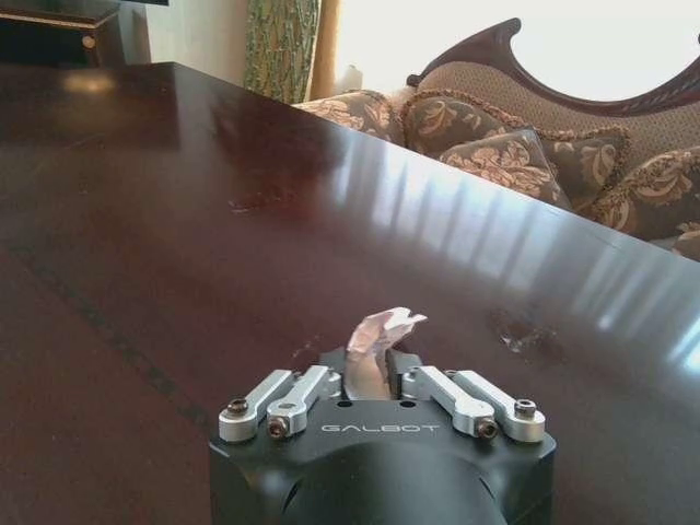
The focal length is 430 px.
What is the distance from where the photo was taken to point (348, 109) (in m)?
1.356

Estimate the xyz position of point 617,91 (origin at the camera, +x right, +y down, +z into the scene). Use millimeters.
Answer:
(878, -561, 1368)

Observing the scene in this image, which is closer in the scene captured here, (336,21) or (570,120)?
(570,120)

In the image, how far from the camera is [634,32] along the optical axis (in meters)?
1.333

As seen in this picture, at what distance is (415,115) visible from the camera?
4.786 ft

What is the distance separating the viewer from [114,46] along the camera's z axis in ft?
6.740

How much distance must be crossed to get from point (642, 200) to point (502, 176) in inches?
14.52

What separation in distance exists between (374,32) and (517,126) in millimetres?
1337

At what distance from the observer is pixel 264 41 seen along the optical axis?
2.525m

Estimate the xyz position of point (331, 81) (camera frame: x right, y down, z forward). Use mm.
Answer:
(-76, -1074, 2495)

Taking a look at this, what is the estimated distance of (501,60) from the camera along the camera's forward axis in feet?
4.864

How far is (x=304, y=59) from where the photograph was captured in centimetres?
242.8

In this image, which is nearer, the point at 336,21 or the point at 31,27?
the point at 31,27

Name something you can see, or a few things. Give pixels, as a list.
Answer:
- white paper wad [383, 329]

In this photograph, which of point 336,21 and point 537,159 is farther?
point 336,21

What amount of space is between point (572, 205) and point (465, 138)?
1.266ft

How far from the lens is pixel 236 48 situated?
2.616 meters

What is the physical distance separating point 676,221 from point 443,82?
2.869ft
